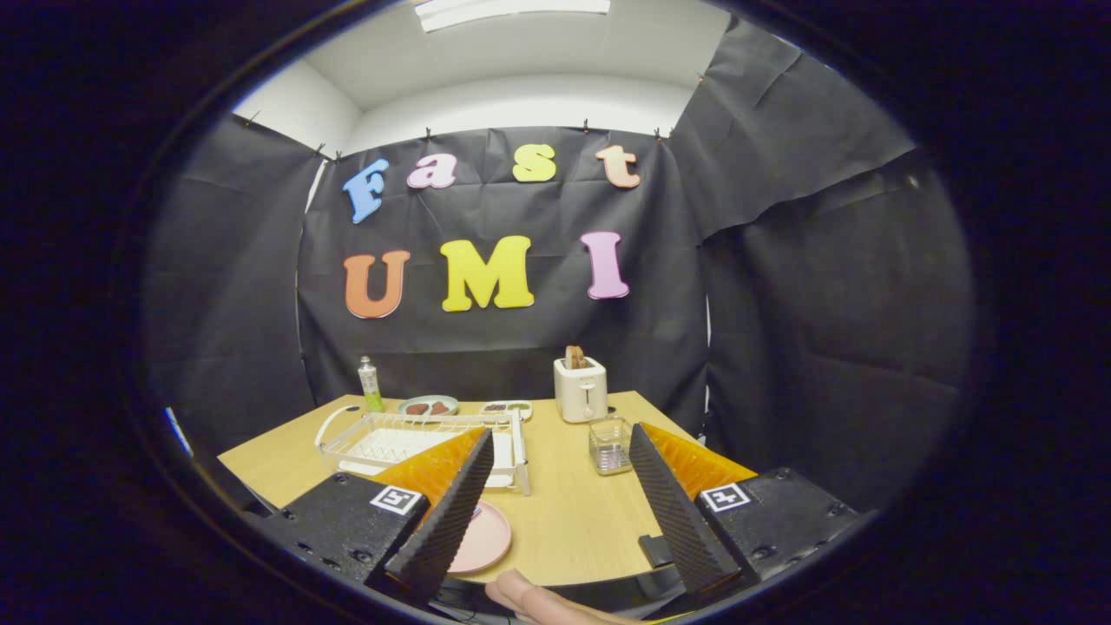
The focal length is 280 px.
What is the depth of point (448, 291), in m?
0.98
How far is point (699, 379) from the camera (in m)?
1.07
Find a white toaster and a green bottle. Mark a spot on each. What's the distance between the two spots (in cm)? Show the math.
White toaster: at (580, 383), depth ≈ 69.9 cm
Green bottle: at (368, 371), depth ≈ 69.7 cm
Gap across the image ≈ 64.6 cm
Depth gap = 69.9 - 69.7 = 0.2 cm
Straight-line distance = √(gap across the image² + depth gap²) = √(64.6² + 0.2²) = 64.6 cm
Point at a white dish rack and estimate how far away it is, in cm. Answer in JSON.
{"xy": [387, 437], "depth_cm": 53.2}
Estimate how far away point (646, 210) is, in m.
1.05
